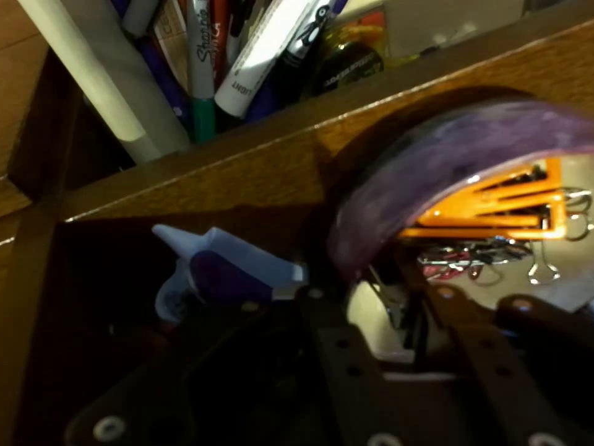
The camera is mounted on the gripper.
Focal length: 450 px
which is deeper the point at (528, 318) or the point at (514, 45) point at (514, 45)
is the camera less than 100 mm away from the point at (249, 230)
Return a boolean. False
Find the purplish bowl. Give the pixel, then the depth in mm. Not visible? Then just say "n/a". (481, 142), 137 mm
